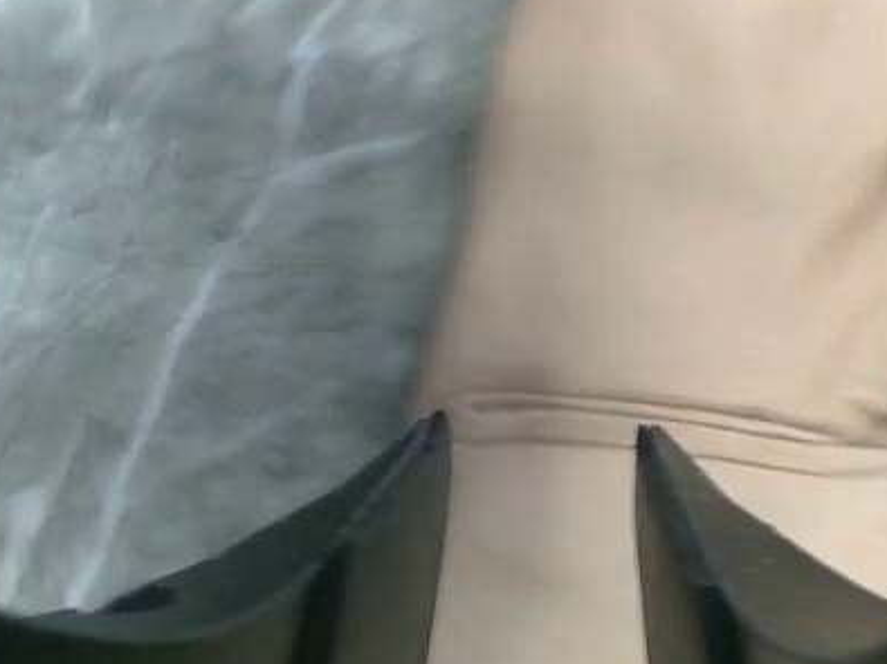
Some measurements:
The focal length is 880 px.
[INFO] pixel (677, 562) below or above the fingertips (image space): Below.
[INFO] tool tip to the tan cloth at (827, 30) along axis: 0.12m.
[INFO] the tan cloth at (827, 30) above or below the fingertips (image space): Above.
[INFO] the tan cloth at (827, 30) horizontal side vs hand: Right.
